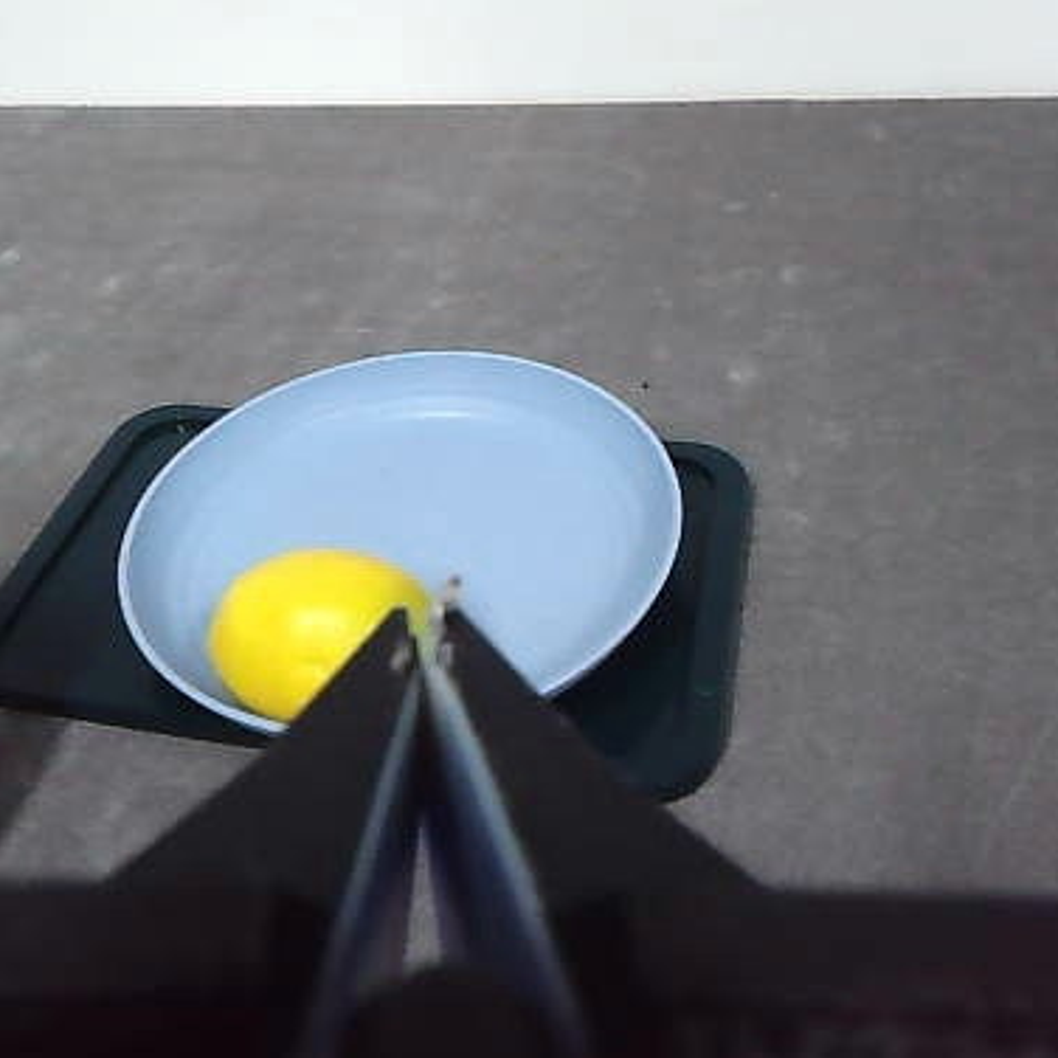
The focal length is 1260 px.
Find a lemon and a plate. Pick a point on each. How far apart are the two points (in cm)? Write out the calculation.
Lemon: pixel (305, 626), depth ≈ 37.6 cm
Plate: pixel (460, 468), depth ≈ 49.8 cm
Difference across the image ≈ 6.3 cm
Depth difference = 49.8 - 37.6 = 12.2 cm
Straight-line distance = √(difference across the image² + depth difference²) = √(6.3² + 12.2²) = 13.7 cm
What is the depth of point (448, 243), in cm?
66.9
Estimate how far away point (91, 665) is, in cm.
44.8
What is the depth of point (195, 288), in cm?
66.2
